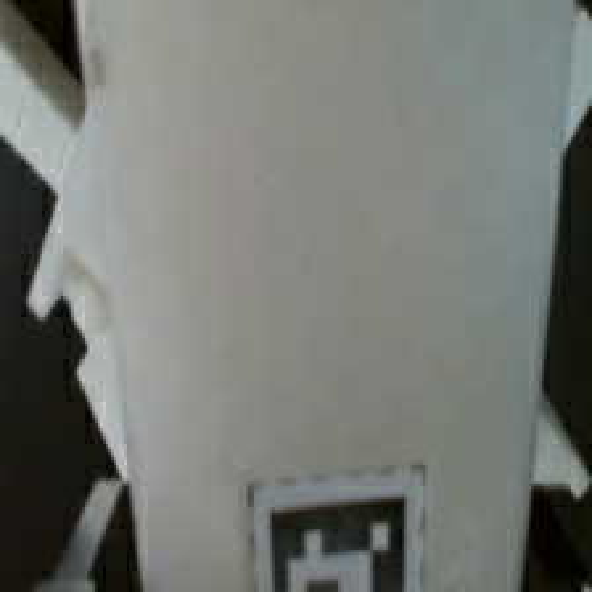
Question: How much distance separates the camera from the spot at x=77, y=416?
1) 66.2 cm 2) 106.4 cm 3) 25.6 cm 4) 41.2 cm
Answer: 3) 25.6 cm

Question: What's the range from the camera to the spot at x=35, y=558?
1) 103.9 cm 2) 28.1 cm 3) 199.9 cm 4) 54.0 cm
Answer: 2) 28.1 cm

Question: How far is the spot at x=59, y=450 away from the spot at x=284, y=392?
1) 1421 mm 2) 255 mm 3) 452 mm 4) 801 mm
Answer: 2) 255 mm

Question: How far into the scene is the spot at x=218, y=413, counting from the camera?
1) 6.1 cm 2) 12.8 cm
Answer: 1) 6.1 cm

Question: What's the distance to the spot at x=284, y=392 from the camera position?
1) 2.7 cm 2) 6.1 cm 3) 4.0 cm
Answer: 2) 6.1 cm

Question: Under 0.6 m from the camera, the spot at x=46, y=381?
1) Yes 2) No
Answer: 1) Yes

